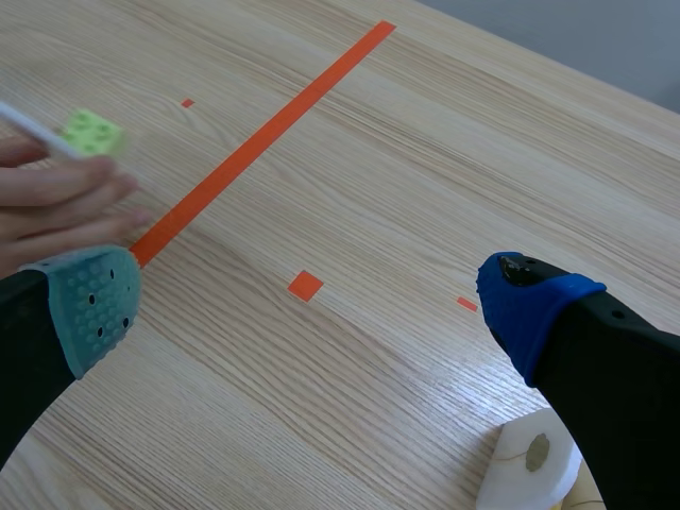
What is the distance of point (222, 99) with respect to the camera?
0.392 meters

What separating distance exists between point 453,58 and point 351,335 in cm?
33.5

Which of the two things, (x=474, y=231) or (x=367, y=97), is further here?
(x=367, y=97)

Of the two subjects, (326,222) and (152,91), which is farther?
(152,91)

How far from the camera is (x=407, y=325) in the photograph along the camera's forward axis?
0.298 m

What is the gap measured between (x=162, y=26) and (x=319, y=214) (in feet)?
0.960

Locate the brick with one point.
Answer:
(94, 130)

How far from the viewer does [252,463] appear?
24.6 cm

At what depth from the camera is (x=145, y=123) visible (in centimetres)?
36.9

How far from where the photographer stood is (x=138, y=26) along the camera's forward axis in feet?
1.428

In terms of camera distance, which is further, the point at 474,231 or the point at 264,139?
the point at 264,139

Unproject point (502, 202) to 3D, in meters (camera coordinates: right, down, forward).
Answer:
(0.135, -0.044, 0.360)

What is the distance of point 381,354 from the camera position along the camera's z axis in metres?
0.285

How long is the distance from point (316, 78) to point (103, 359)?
315mm

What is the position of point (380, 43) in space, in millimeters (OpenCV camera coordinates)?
(38, -232, 456)

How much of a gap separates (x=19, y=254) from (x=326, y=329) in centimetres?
18.9

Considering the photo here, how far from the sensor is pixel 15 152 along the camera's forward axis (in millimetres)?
251

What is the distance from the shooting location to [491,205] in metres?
0.357
